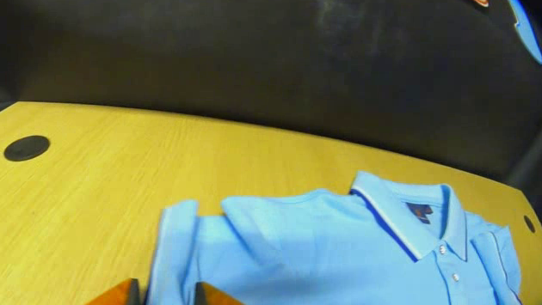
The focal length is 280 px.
Q: Give the depth of the shirt seen at (352,286) relative to the camera.
A: Approximately 16.3 cm.
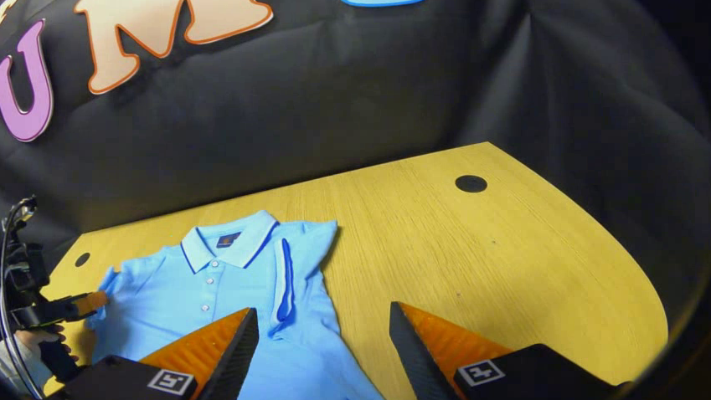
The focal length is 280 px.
Q: Give the depth of the light blue shirt seen at (292,380) relative to the camera.
A: Approximately 19.2 cm.
